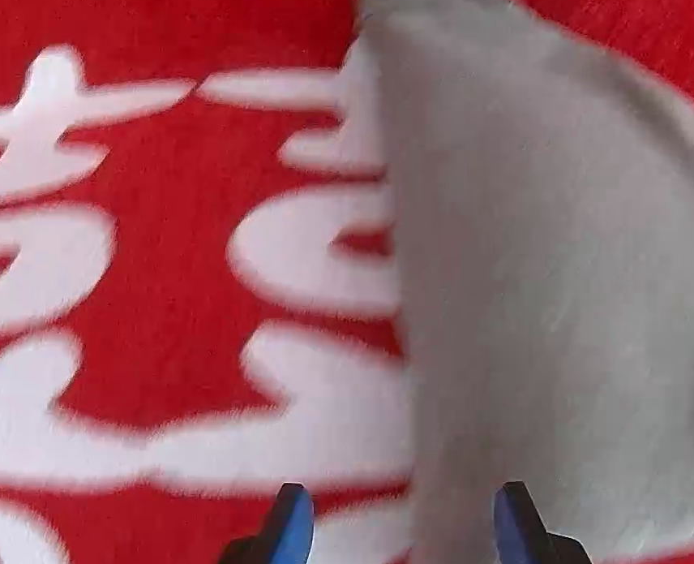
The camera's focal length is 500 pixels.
- Judging from the image, how far is pixel (391, 45) from pixel (56, 523), in centimeters?
- 28.7 centimeters
- Can you tell how far pixel (59, 321) is from the camera, in centimeters?
- 19.9 centimeters
- Compared to pixel (76, 277), how much farther from the lens is pixel (391, 45), in centimeters?
- 5.2 centimeters
- Can you estimate how far pixel (121, 33) is from pixel (271, 10), in centimeters?
- 8.9 centimeters
- Pixel (150, 198) is how far from the camera, in centimeters?
- 22.9 centimeters
- What's the camera's distance to pixel (121, 33), in centimeters?
- 25.0 centimeters
- How far is pixel (56, 523) from me, looking through this camera, in centimeters?
- 16.3 centimeters
